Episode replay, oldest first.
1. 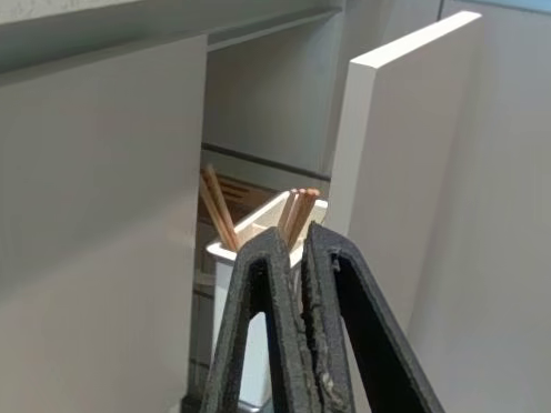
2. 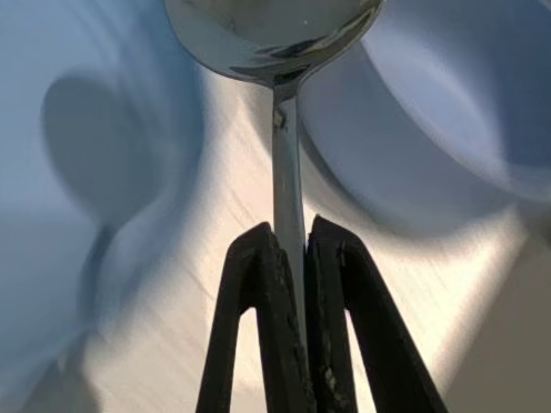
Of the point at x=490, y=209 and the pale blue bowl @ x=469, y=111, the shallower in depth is the point at x=490, y=209.
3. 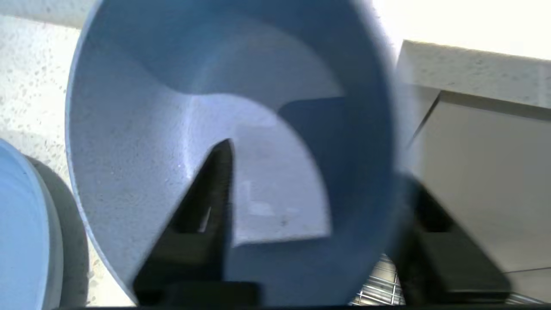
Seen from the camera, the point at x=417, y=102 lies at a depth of 24 centimeters.
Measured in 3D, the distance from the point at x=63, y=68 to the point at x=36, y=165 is 8 centimeters.
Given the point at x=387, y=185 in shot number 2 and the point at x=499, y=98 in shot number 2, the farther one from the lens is the point at x=499, y=98 in shot number 2.
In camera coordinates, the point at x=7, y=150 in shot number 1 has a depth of 38 centimeters.
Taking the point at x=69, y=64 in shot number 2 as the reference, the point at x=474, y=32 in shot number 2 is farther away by 6 centimeters.
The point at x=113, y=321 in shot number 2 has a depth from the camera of 21 centimeters.
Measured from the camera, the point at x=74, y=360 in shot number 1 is 48 centimeters away.
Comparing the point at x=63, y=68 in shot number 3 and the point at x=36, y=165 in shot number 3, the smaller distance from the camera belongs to the point at x=36, y=165 in shot number 3.
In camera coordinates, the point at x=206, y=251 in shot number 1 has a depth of 71 centimeters.
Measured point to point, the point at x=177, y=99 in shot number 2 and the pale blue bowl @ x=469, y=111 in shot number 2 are 13 centimeters apart.
